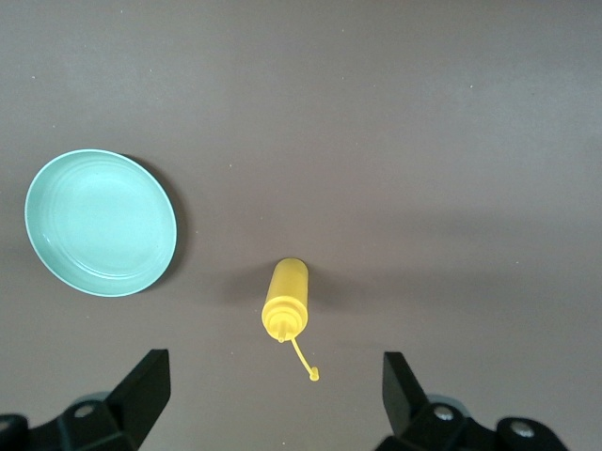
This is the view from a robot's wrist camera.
EE-frame vertical error the green plate at column 101, row 218 (centimeters; positive means down) ... -3.3
range to the yellow bottle at column 285, row 317 from gripper tips (centimeters) ... 20.4
the green plate at column 101, row 218 L-R distance from jaws (centimeters; count right as positive) ... -26.0
the green plate at column 101, row 218 depth estimate (centimeters) ... 49.0
